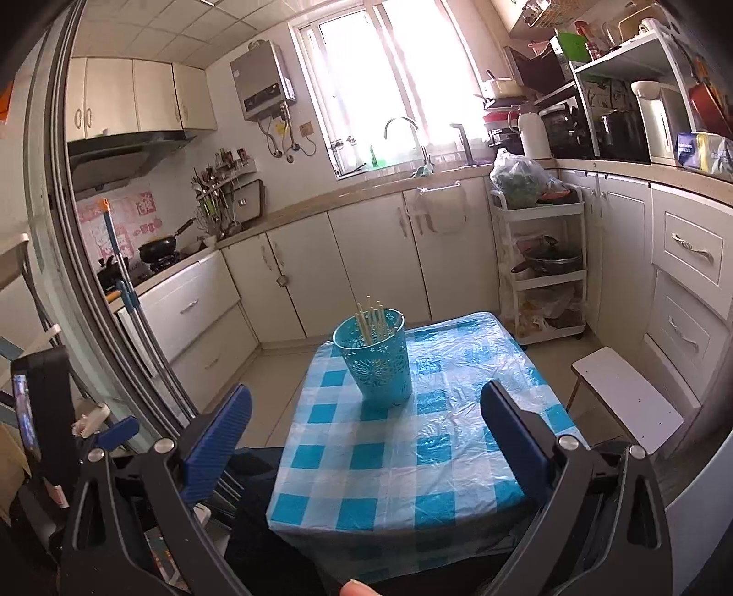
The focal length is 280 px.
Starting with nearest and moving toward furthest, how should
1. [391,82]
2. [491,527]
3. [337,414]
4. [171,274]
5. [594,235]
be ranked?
[491,527] → [337,414] → [594,235] → [171,274] → [391,82]

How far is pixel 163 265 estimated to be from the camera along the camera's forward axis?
1327 millimetres

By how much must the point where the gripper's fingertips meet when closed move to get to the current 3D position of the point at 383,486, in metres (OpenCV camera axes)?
(0.024, 0.228, 0.226)

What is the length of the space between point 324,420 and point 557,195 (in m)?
1.033

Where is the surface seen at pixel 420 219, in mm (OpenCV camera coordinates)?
(236, -384, 1186)

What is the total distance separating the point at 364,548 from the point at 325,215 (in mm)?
1267

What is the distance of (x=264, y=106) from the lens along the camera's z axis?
136.7 cm

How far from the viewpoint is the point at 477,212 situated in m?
1.115

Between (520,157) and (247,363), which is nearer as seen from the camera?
(520,157)

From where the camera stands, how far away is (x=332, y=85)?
1452mm

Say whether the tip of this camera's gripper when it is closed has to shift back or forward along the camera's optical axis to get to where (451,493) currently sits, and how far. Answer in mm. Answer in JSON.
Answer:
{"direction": "forward", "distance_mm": 180}

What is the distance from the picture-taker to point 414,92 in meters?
1.388

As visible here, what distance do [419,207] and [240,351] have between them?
128.8 centimetres

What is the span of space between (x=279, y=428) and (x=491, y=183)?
134.4 cm

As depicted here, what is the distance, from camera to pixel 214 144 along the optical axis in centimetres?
165.1

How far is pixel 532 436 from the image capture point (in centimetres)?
7.4

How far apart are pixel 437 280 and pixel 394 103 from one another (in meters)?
1.185

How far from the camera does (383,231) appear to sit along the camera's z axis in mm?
1256

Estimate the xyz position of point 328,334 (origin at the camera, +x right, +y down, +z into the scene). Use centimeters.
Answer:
(-22.0, 16.1, 160.6)

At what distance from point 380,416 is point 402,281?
92.4cm

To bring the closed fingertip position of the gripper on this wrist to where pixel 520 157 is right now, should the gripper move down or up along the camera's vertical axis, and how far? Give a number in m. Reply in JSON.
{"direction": "up", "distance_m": 0.556}

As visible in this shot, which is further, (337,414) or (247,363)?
(247,363)

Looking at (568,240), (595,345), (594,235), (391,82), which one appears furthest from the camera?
(391,82)

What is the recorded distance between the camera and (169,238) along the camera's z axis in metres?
1.333

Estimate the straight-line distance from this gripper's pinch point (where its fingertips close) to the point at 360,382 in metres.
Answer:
0.376

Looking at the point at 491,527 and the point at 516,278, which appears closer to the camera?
the point at 491,527

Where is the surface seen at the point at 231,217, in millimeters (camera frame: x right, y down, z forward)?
(-969, -641, 1779)
